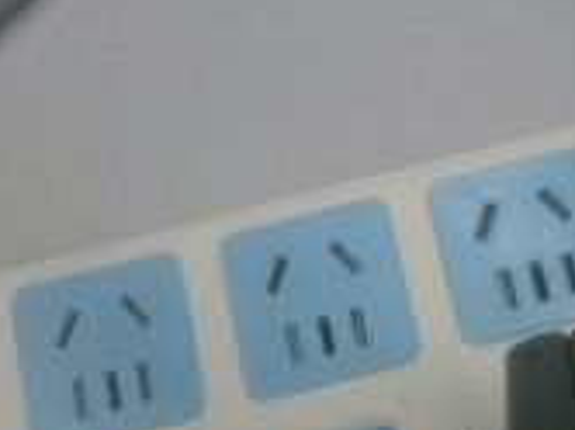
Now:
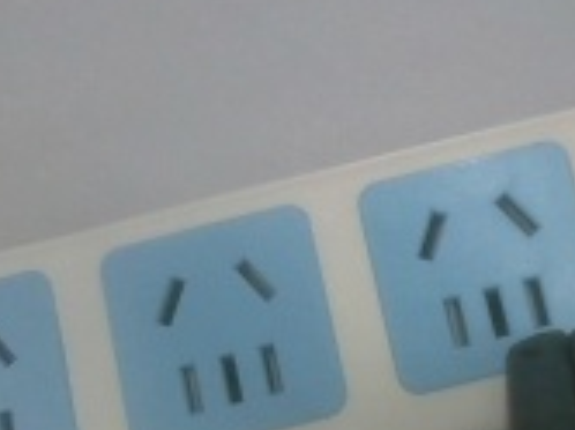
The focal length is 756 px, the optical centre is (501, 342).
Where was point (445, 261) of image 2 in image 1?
[497, 241]
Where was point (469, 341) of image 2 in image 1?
[517, 304]
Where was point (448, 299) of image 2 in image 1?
[500, 271]
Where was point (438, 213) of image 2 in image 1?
[491, 204]
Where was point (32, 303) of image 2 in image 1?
[164, 277]
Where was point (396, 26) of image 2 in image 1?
[445, 60]
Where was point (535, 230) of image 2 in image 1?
[569, 217]
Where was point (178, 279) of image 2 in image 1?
[282, 257]
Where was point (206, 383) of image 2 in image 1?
[305, 339]
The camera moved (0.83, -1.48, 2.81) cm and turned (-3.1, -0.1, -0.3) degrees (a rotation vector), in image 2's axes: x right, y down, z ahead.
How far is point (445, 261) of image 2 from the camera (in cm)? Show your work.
In image 1: (497, 241)
Lens distortion: small
Corrected for the turn = (497, 241) rotated by (3.1, 0.1, 0.3) degrees = (499, 199)
Disparity in y = 199 − 261 = -62 px
Pixels from centre = 199 − 342 = -143 px
Depth = (focal length × move down − pixels from centre × move ahead) / disparity = (756 × (-1.48) − (-143) × 2.81) / (-62) = (-1118.88 − (-401.83)) / (-62) = -717.05 / (-62) = 11.6 cm
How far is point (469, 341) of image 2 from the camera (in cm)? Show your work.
In image 1: (517, 304)
Lens distortion: small
Corrected for the turn = (517, 304) rotated by (3.1, 0.1, 0.3) degrees = (519, 263)
Disparity in y = 263 − 341 = -78 px
Pixels from centre = 263 − 342 = -79 px
Depth = (focal length × move down − pixels from centre × move ahead) / disparity = (756 × (-1.48) − (-79) × 2.81) / (-78) = (-1118.88 − (-221.99)) / (-78) = -896.89 / (-78) = 11.5 cm
